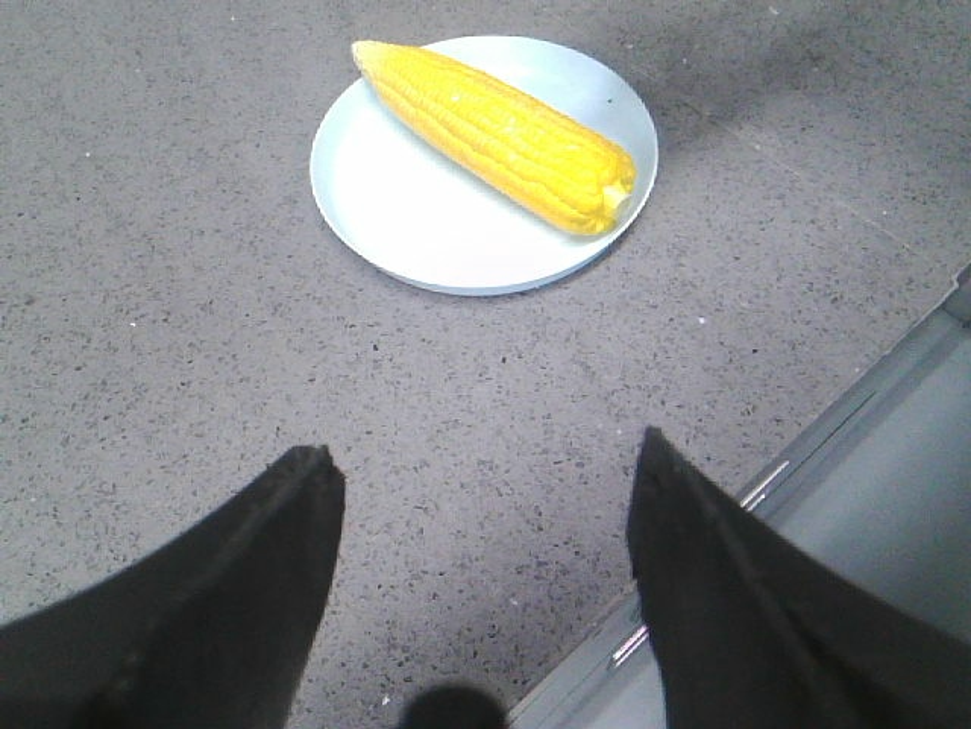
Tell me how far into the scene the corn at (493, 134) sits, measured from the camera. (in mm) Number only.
362
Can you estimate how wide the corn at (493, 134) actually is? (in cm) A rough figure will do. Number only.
5
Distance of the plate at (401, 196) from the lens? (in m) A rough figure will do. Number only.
0.40
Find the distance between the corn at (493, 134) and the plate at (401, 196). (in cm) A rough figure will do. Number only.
7
